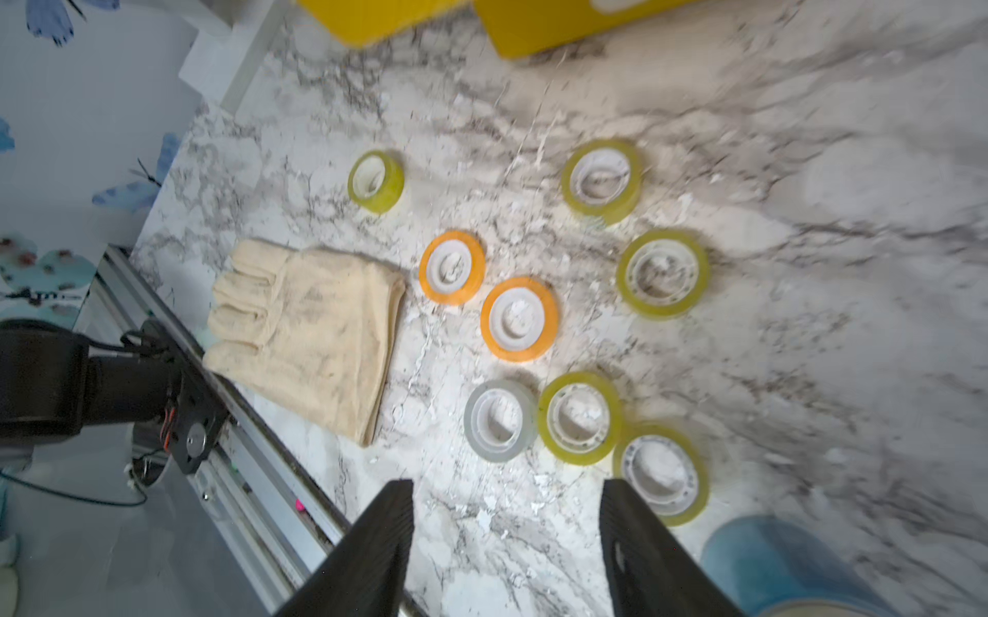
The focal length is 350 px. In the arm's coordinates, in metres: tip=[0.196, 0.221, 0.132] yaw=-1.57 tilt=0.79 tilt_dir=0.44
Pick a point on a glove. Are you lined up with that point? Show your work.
Glove: pixel (305, 330)
Spot straight below the gripper: (576, 448)
Gap right in the picture ≈ -0.239 m
Gap up in the picture ≈ 0.078 m
Picture right, in the arm's axes = (cos(yaw), sin(yaw)) = (cos(-1.57), sin(-1.57)) = (0.001, -1.000)
Picture up, in the arm's axes = (-sin(yaw), cos(yaw)) = (1.000, 0.001)
Move = gap right × picture right + gap up × picture up = -0.239 × (0.001, -1.000) + 0.078 × (1.000, 0.001) = (0.078, 0.239) m
New position = tip + move = (0.196, 0.221) + (0.078, 0.239) = (0.274, 0.460) m
Distance to move = √(0.078² + 0.239²) = 0.251 m
Lined up (within 0.02 m)? 0.251 ≥ 0.02, so no
